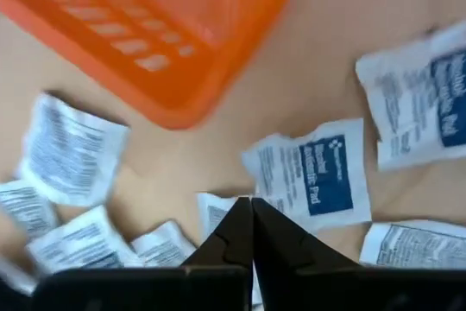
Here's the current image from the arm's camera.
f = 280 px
In the tool frame, the small white packet near (76, 142) is offset from the fingertips by 0.075 metres left, 0.020 metres up and 0.020 metres forward.
To point right at the white printed sachet near (426, 79), the image-frame shift for the gripper is up.
Distance from the fingertips to the orange bin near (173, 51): 0.063 metres.
The white printed sachet near (426, 79) lies to the gripper's right.
The picture puts the white printed sachet near (426, 79) at a depth of 0.097 metres.
